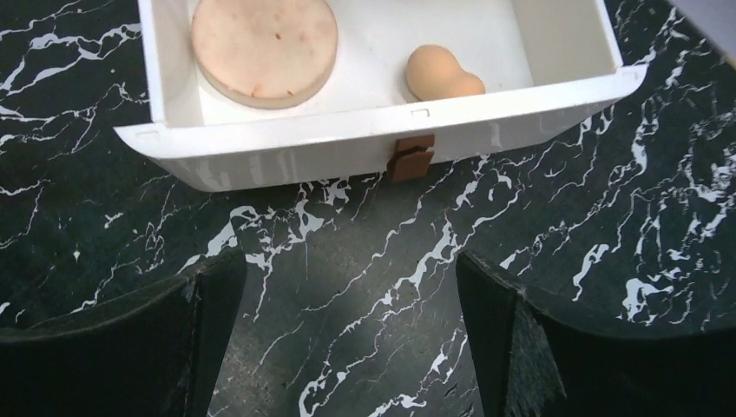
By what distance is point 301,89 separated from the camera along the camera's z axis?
22.9 centimetres

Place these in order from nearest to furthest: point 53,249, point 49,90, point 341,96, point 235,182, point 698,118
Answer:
point 235,182
point 341,96
point 53,249
point 49,90
point 698,118

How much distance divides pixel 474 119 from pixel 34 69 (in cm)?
34.6

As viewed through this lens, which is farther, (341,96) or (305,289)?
(305,289)

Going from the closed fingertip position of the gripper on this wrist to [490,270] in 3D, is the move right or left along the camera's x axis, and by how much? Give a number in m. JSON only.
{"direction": "right", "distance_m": 0.046}

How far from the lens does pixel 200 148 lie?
16.3 centimetres

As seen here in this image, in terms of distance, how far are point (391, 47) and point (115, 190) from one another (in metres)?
0.24

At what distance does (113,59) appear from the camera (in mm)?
310

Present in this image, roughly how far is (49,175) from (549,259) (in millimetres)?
418

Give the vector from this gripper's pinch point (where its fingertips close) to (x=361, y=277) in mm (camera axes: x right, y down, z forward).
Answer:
(2, 36, 159)

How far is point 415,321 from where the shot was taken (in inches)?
12.15

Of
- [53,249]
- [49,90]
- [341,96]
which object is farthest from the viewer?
[49,90]

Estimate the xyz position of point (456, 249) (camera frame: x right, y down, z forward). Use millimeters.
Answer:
(76, 32, 326)

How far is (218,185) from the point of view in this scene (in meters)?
0.22

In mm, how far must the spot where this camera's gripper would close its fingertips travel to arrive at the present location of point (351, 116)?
67

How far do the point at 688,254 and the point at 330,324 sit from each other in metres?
0.35

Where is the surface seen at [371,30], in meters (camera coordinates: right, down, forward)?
(0.002, -0.123, 0.254)

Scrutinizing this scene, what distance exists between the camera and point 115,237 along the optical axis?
11.21 inches

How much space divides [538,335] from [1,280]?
355mm

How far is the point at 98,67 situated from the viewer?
307 mm

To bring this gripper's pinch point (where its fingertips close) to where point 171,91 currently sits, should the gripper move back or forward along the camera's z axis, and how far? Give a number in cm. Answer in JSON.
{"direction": "forward", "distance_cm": 2.8}

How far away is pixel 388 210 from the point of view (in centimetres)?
32.3

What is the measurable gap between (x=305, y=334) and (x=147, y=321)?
223mm

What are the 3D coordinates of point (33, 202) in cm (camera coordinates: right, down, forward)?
(-25.3, -0.7, 28.0)

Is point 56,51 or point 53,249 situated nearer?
point 53,249

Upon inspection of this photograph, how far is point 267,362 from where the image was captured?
11.23 inches

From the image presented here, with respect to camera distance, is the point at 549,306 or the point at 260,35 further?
the point at 260,35
